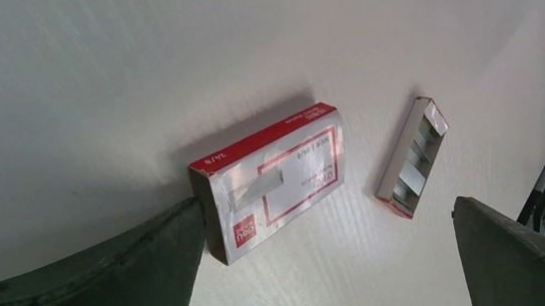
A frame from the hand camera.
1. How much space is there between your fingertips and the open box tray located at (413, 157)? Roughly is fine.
12 cm
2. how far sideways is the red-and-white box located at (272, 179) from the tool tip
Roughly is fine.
left 2 cm
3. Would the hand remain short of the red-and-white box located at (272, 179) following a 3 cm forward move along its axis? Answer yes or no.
no
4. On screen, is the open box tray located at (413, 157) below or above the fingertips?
above
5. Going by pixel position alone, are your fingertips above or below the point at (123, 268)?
above
